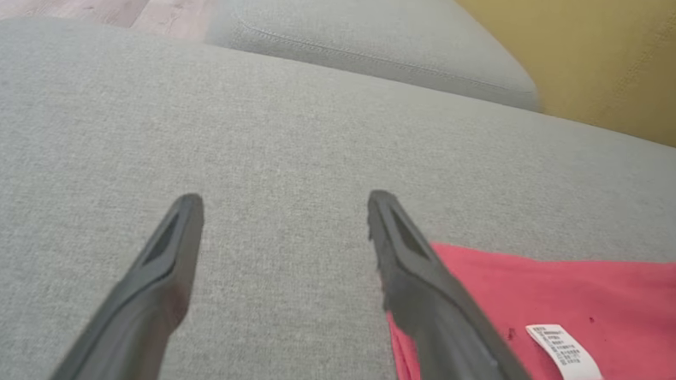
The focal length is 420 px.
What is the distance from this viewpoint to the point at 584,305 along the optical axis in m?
0.25

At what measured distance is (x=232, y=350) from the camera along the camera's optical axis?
7.32 inches

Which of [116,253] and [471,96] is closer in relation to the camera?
[116,253]

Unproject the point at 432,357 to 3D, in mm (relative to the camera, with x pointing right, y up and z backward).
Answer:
(16, -29, -76)

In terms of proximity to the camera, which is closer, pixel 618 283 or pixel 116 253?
pixel 116 253

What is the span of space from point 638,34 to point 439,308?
0.76 m

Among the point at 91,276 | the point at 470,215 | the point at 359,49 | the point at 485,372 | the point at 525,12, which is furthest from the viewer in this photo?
the point at 525,12

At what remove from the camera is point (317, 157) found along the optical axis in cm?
30.2

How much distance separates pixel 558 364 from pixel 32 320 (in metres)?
0.24

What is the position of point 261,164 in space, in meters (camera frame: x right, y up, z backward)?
(-0.052, 0.017, -0.278)

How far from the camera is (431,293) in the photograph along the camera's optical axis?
0.08 meters

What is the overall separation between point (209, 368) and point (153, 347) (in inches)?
4.81

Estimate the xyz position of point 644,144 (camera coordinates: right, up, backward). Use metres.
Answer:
(0.378, 0.057, -0.556)

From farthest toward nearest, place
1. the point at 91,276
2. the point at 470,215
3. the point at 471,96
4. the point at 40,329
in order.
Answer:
the point at 471,96 > the point at 470,215 > the point at 91,276 > the point at 40,329

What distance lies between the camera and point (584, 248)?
0.32 meters

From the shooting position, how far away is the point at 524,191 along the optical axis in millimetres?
348

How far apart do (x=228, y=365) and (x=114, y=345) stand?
0.432 feet

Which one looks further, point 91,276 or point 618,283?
point 618,283

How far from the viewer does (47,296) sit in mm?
173

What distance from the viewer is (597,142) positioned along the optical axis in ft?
1.61

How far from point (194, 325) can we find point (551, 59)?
2.667 feet

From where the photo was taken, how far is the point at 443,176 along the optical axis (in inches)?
12.97

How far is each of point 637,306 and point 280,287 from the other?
198 millimetres
